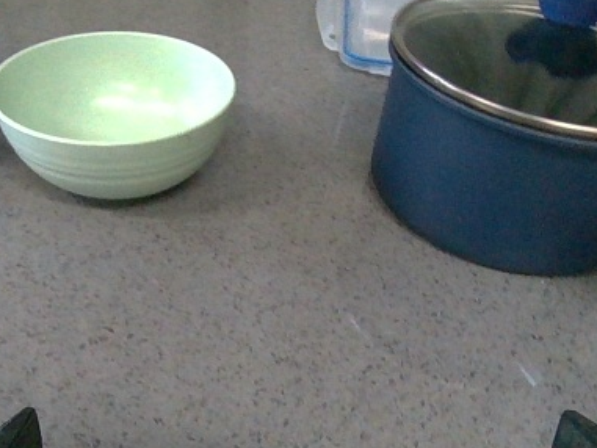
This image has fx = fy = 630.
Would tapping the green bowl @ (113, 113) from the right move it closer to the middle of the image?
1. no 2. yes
1

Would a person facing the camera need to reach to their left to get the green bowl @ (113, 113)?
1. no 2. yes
1

